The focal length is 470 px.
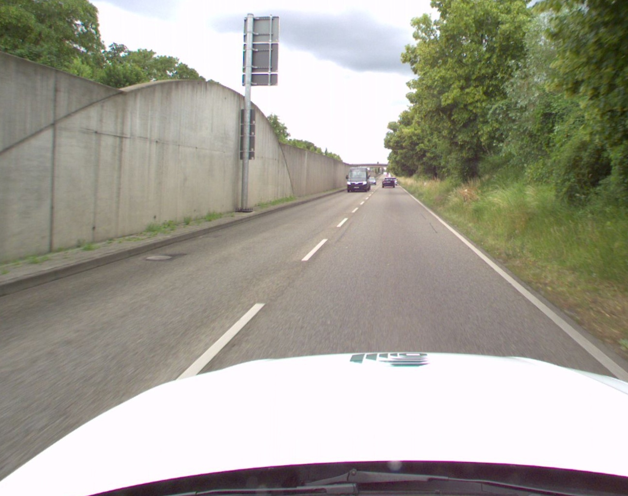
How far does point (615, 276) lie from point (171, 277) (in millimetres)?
6435

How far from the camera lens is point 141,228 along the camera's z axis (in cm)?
1248

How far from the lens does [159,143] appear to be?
12.9 meters

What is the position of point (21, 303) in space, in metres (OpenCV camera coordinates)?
(-3.49, 0.60, 6.55)

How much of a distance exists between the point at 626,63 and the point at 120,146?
33.8 ft

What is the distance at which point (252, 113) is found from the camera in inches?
755

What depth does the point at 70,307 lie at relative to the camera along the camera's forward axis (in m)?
6.29

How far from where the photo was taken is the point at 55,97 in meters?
9.05

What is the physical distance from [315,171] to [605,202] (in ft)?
100

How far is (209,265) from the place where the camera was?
8901mm

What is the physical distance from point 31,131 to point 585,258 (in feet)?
30.8

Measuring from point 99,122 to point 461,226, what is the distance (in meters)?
9.56

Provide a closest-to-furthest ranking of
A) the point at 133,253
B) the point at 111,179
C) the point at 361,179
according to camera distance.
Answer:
the point at 133,253 → the point at 111,179 → the point at 361,179

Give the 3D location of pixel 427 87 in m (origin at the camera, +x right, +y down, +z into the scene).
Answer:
(5.26, -7.24, 20.40)

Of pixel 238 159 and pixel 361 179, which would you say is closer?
pixel 238 159

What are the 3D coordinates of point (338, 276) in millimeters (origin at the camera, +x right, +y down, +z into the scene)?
(433, 416, 7471)

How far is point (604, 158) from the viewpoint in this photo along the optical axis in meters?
8.14

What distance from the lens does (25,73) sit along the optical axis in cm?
835

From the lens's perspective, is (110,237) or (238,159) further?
(238,159)

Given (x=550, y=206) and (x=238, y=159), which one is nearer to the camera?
(x=550, y=206)

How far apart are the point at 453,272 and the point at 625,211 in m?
3.25

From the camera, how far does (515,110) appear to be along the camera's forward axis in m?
16.7

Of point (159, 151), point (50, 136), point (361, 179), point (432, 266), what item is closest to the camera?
point (432, 266)
